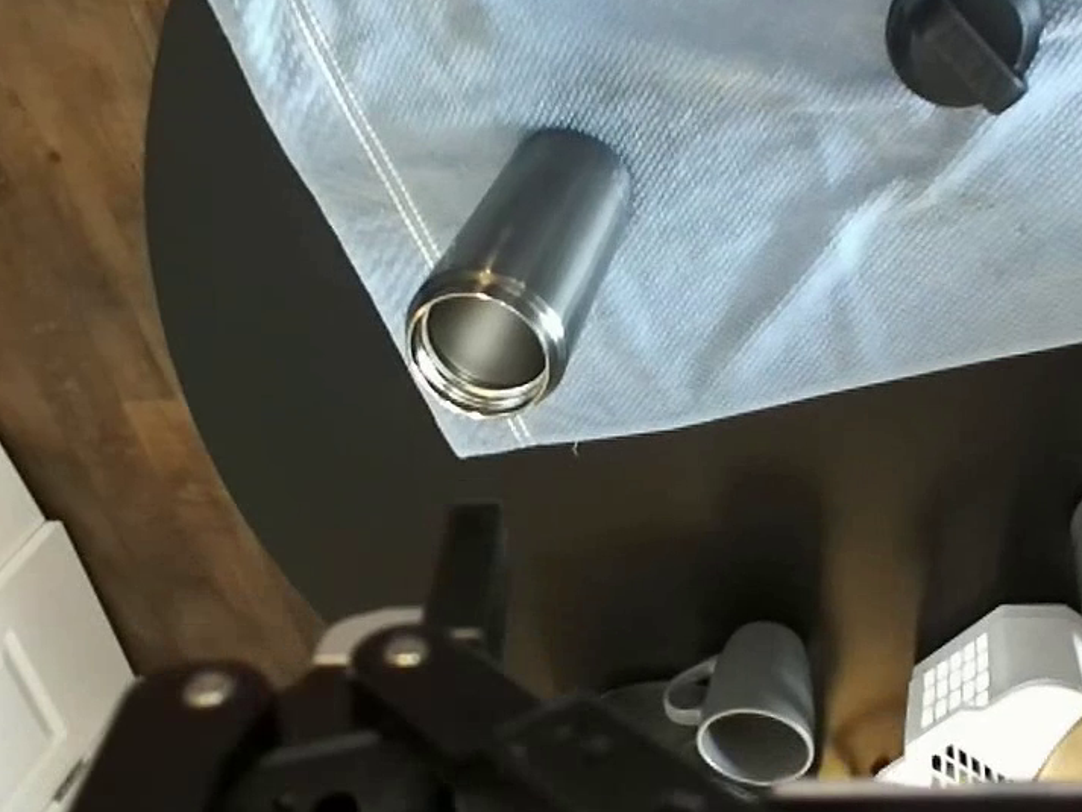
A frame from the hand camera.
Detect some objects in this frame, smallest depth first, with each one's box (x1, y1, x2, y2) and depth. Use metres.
gray metal tumbler: [407, 129, 630, 416], 0.570 m
gray mug: [663, 622, 815, 786], 0.819 m

